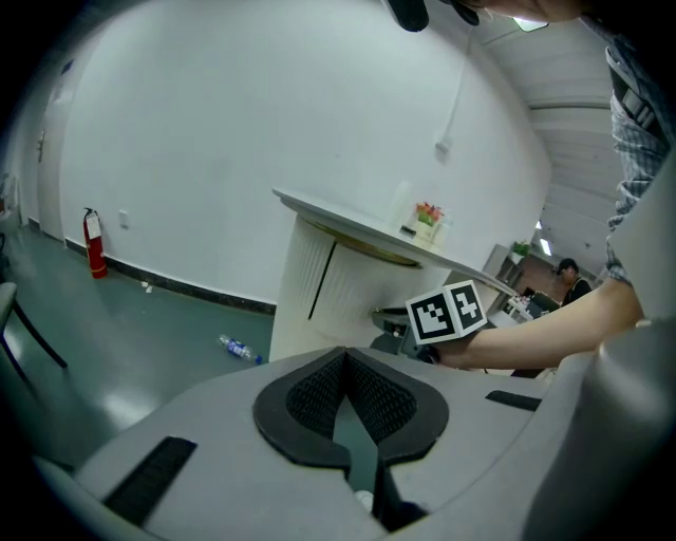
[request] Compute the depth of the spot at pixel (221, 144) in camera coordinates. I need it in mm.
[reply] 495 millimeters
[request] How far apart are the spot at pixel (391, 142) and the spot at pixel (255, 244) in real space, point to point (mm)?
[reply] 839 millimeters
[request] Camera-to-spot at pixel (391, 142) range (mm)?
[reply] 636 millimeters
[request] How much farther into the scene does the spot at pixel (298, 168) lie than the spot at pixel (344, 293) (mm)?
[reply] 292 millimeters
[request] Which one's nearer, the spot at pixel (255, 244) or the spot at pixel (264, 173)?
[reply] the spot at pixel (264, 173)
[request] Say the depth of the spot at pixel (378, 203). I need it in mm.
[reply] 763 millimeters
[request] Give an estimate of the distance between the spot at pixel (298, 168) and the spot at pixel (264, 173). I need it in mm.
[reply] 152 millimeters
